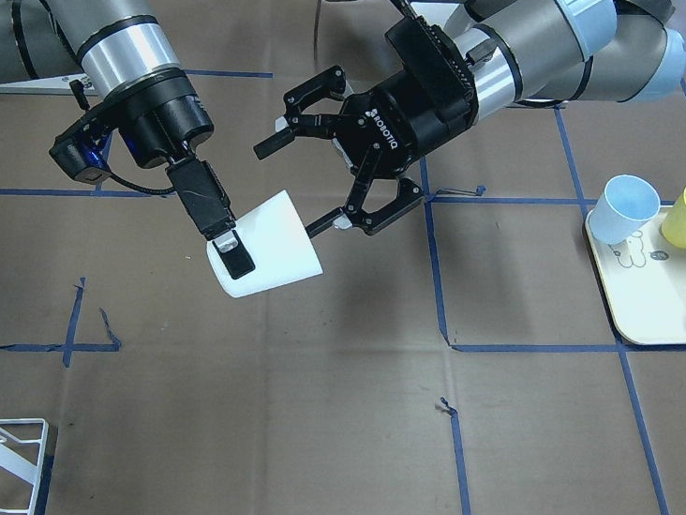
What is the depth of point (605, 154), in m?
1.042
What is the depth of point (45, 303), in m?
0.868
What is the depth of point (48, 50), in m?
0.625
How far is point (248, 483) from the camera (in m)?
0.769
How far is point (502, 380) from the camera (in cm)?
84.8
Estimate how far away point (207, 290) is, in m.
0.893
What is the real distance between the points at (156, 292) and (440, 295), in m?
0.390
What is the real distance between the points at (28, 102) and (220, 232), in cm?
66.9
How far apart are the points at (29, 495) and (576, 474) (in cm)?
64.6
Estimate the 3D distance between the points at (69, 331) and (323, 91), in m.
0.497
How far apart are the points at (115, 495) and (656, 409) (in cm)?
67.5
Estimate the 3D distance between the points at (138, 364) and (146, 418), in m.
0.072
